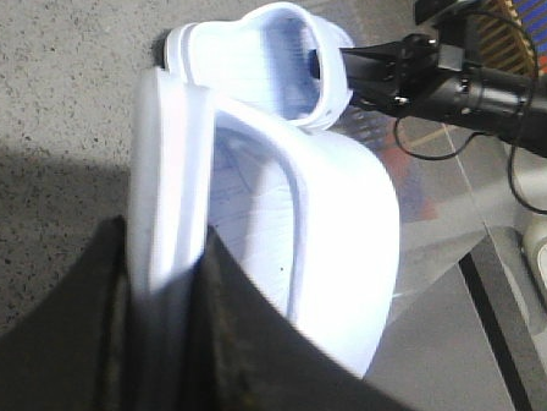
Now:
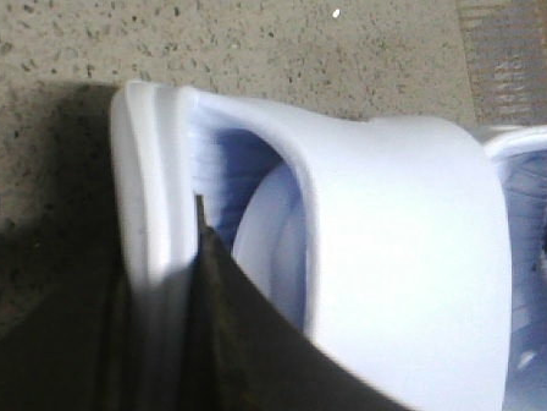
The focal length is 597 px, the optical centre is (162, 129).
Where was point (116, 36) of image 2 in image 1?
out of view
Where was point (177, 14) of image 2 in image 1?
out of view
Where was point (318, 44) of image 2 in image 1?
[94, 52]
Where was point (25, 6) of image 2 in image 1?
out of view
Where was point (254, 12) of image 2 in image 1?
[36, 36]
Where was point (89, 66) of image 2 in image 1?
out of view
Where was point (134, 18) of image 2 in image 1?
out of view
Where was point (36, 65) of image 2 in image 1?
out of view
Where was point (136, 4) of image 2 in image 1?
out of view
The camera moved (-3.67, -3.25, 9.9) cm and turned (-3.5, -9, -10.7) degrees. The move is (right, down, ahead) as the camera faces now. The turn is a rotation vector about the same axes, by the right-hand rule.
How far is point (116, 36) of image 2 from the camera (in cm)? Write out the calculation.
Match in image 1: out of view, so can't triangulate
Depth: about 15.9 cm
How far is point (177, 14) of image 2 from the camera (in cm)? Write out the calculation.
Match in image 1: out of view, so can't triangulate
Depth: about 18.0 cm
